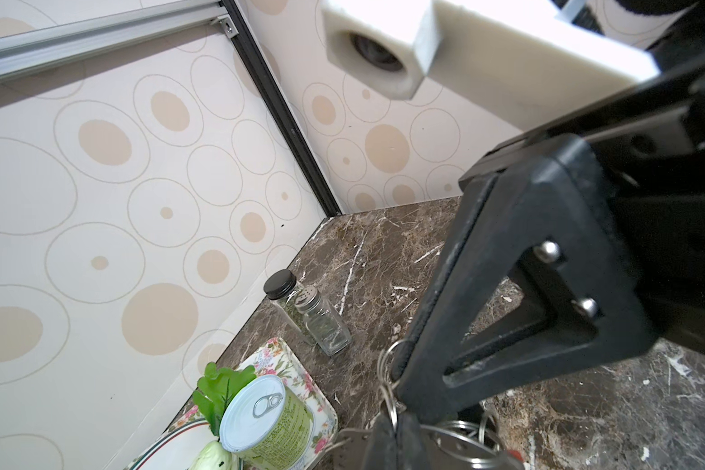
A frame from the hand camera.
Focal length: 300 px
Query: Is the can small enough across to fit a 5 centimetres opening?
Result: no
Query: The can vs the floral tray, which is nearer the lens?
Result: can
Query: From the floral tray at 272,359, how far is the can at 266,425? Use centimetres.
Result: 16.7
